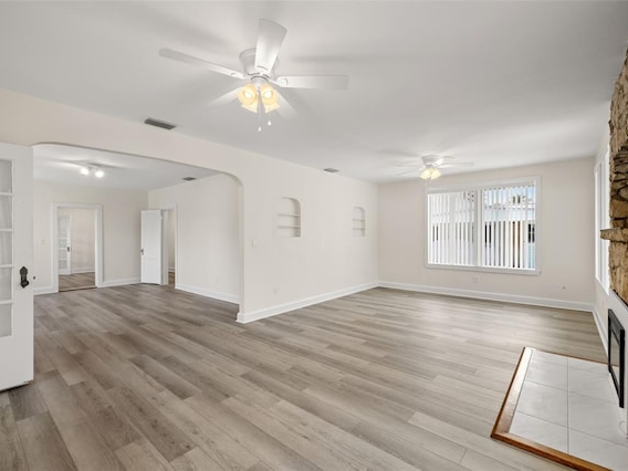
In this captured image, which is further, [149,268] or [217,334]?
[149,268]

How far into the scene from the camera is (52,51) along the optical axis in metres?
2.08

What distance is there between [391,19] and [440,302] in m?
5.07

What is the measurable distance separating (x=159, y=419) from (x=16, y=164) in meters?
2.51

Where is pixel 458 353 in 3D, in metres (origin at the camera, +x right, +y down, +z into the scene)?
(1.62, 1.31, 3.23)

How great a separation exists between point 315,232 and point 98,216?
601 centimetres

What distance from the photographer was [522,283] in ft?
18.1

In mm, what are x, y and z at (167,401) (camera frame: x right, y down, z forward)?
(-1183, 1344, 2361)

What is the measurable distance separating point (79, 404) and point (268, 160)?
3769mm

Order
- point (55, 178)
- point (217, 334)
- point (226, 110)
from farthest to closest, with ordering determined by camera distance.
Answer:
point (55, 178) > point (217, 334) > point (226, 110)

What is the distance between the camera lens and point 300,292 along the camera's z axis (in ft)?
17.7

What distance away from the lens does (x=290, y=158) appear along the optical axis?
4.97 metres

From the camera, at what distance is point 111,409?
226 centimetres

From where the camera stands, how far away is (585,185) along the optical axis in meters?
4.94

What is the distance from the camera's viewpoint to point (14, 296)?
8.42ft

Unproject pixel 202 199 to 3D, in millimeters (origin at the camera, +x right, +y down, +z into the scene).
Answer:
(-2530, -824, 6650)

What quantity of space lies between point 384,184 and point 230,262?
13.7 feet

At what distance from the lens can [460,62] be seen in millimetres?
2175

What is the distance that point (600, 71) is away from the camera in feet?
7.53

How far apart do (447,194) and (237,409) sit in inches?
232

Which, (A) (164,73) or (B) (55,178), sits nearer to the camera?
(A) (164,73)

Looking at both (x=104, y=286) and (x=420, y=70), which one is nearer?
(x=420, y=70)

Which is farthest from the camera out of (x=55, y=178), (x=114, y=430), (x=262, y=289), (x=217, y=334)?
(x=55, y=178)
